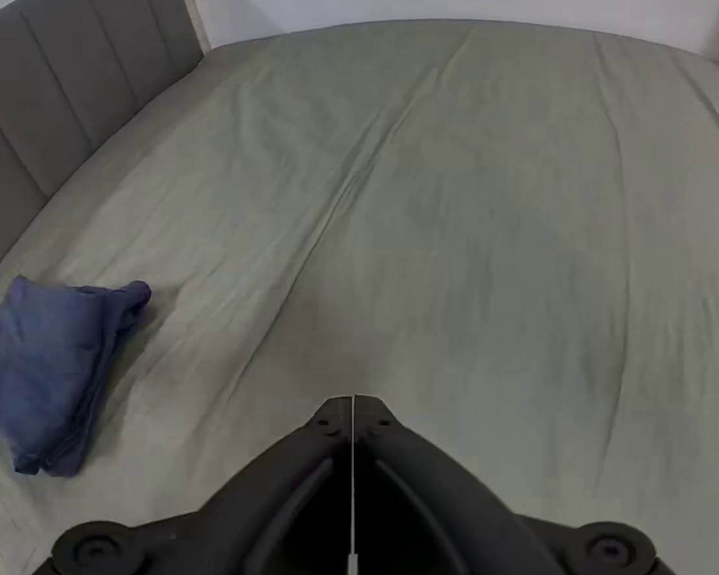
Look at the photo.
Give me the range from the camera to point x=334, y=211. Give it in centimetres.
35.2
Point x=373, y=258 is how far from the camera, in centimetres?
31.0
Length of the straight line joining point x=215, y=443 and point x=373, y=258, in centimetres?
19.1
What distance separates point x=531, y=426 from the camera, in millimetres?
212
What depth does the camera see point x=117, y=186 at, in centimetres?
46.2
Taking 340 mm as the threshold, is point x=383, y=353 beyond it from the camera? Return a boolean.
false
